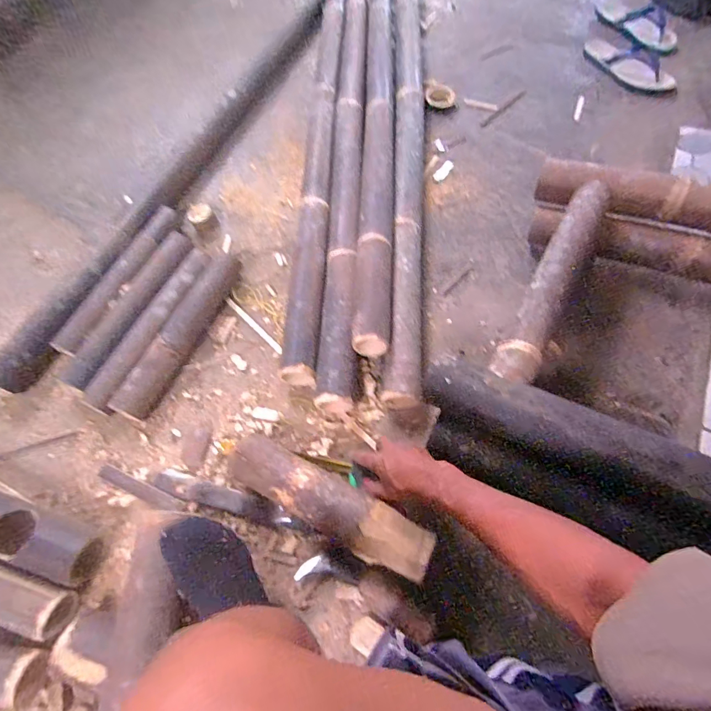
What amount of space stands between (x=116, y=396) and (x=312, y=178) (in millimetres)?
605

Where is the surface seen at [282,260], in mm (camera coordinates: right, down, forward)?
(-158, -206, 888)

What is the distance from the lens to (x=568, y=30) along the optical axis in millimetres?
1211

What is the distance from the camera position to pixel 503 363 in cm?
61.1

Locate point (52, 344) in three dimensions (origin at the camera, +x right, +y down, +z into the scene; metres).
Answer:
(-0.562, -0.020, 0.755)

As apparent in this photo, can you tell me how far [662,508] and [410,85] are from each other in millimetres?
1054

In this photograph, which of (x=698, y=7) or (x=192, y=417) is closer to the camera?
(x=192, y=417)

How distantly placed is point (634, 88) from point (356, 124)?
0.755 metres

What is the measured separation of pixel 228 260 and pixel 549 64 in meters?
1.067

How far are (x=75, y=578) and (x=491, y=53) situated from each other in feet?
4.993

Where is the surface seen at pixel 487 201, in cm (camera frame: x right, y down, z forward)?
(31.3, -36.6, 96.5)

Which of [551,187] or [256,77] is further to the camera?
[256,77]

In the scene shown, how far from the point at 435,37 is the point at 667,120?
67.3cm

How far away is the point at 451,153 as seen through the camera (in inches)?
40.09

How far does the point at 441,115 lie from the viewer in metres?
1.092

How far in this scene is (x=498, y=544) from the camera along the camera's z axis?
1.362 ft

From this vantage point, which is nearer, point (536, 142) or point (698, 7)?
point (536, 142)

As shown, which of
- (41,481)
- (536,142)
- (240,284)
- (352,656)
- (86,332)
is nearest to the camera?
(352,656)

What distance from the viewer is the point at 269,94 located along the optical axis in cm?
114.7

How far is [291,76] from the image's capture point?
1149 mm

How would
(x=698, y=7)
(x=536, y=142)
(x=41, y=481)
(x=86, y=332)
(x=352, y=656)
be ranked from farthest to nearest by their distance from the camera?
1. (x=698, y=7)
2. (x=536, y=142)
3. (x=86, y=332)
4. (x=41, y=481)
5. (x=352, y=656)

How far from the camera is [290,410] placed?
0.739 metres

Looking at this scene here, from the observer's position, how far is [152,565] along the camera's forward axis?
0.507m
